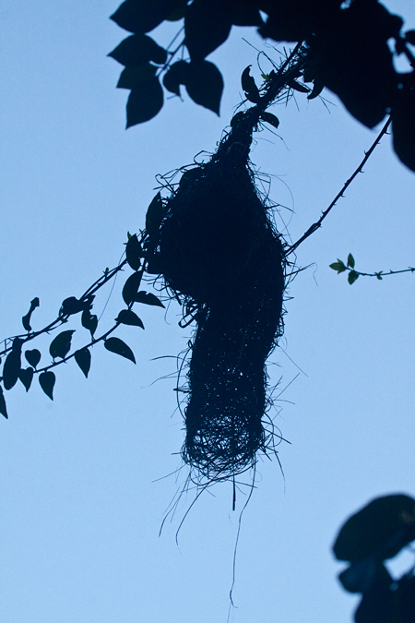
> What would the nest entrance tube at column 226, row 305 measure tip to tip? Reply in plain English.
I'd say 34.1 cm.
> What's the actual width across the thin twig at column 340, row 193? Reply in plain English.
Best guess: 0.4 cm.
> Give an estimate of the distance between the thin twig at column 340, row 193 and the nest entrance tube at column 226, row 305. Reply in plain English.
About 16.6 cm.
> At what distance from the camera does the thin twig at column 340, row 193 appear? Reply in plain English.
98.4 cm from the camera.
